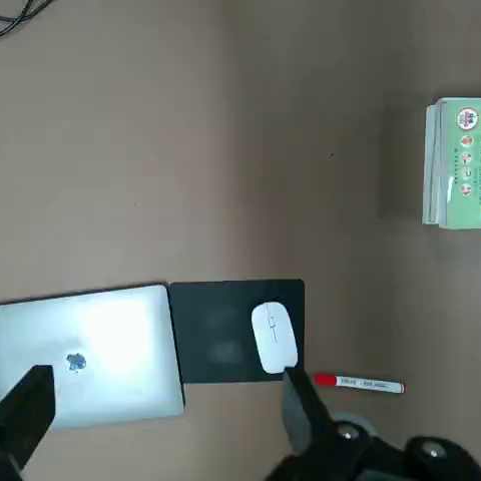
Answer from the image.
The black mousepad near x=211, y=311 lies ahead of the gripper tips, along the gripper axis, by 17.0 in.
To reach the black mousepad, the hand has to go right.
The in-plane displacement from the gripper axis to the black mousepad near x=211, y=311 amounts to 1.2 in right and 4.1 in down.
